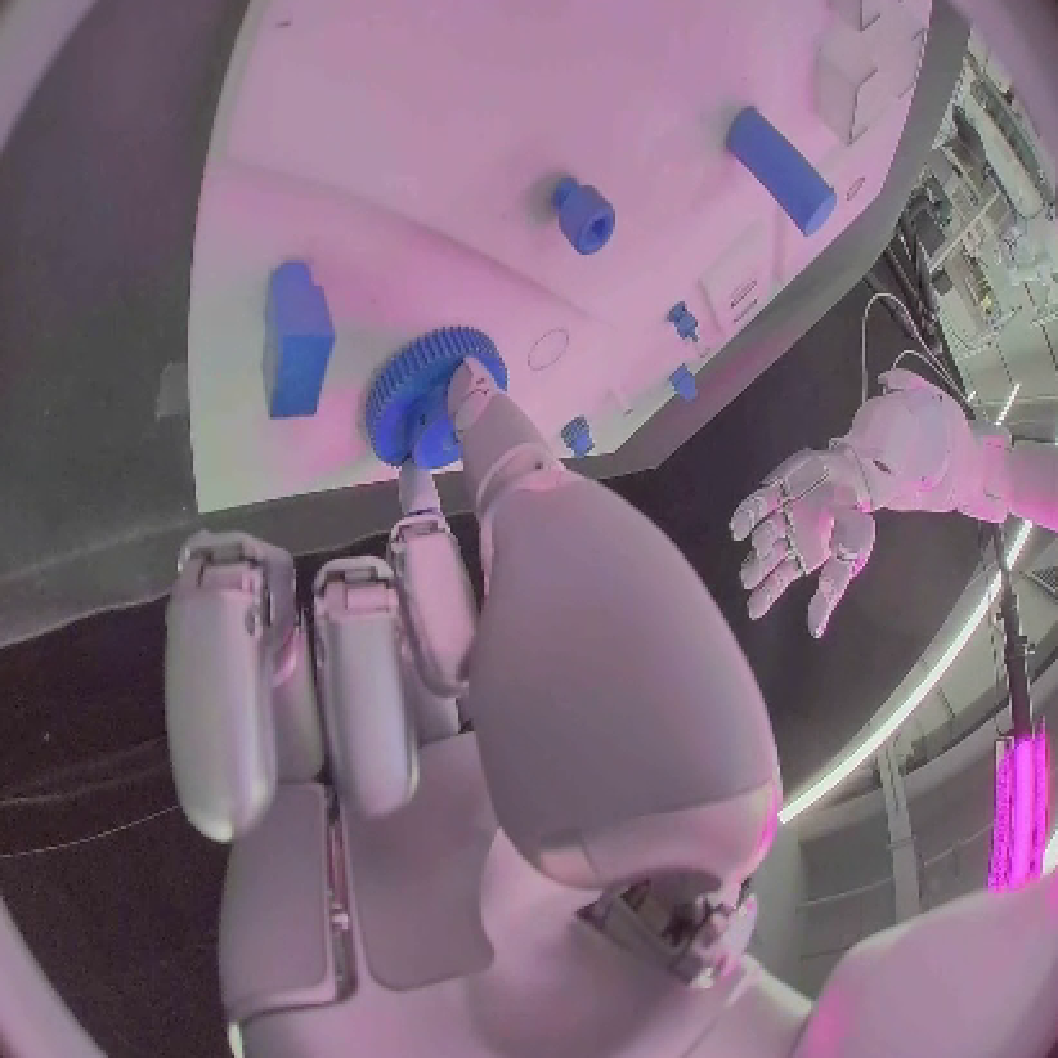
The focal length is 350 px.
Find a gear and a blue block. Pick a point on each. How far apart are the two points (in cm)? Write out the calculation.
Gear: pixel (428, 397), depth ≈ 11.8 cm
Blue block: pixel (297, 333), depth ≈ 5.7 cm
Offset in the image plane ≈ 1.3 cm
Depth offset = 11.8 − 5.7 = 6.1 cm
Distance = √(offset in the image plane² + depth offset²) = √(1.3² + 6.1²) = 6.2 cm
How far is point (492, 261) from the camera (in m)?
0.099
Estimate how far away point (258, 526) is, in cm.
14.3
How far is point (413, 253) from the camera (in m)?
0.083
